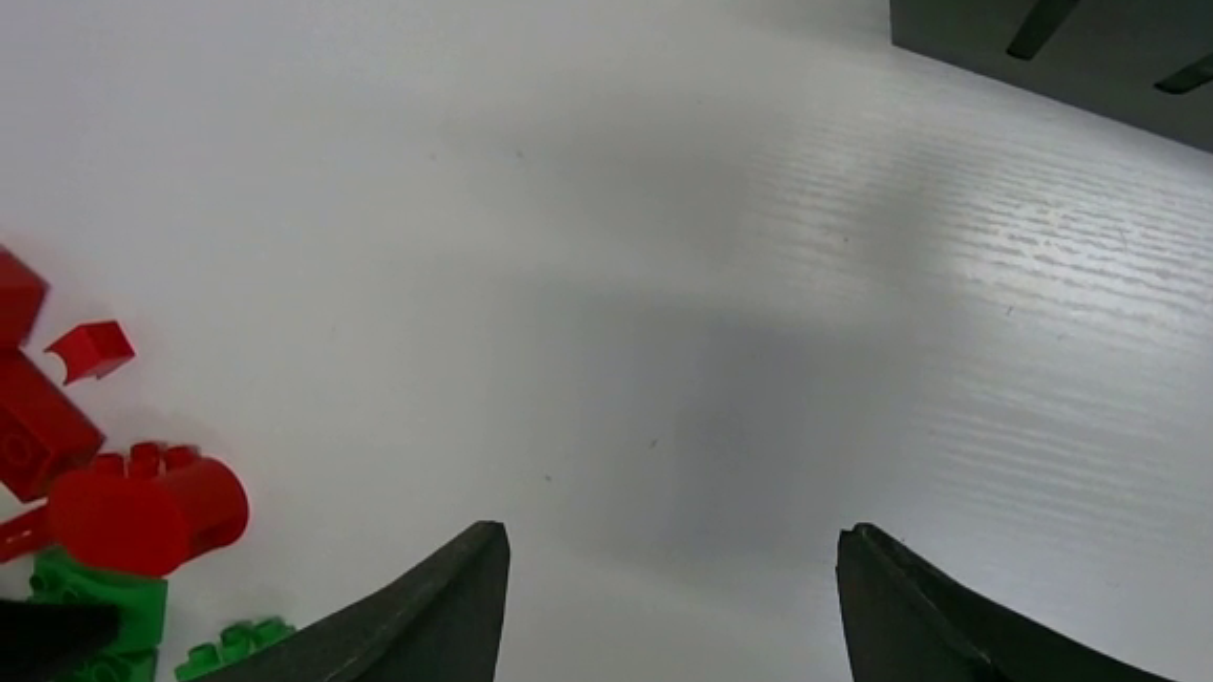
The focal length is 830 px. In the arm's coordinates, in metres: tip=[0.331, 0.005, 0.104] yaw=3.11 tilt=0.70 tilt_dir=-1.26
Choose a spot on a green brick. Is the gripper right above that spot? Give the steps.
Green brick: pixel (64, 580)
Going straight down, the gripper lands at: (773, 416)
Offset right in the image ≈ -0.285 m
Offset up in the image ≈ -0.079 m
Image right, in the arm's axes = (cos(yaw), sin(yaw)) = (cos(3.11), sin(3.11)) = (-1.000, 0.032)
Image up, in the arm's axes = (-sin(yaw), cos(yaw)) = (-0.032, -1.000)
Move = offset right × image right + offset up × image up = -0.285 × (-1.000, 0.032) + (-0.079) × (-0.032, -1.000) = (0.288, 0.070) m
Goal = tip + move = (0.331, 0.005) + (0.288, 0.070) = (0.619, 0.075) m
Distance to move = √(0.288² + 0.070²) = 0.296 m
Lined up (within 0.02 m)? 0.296 ≥ 0.02, so no
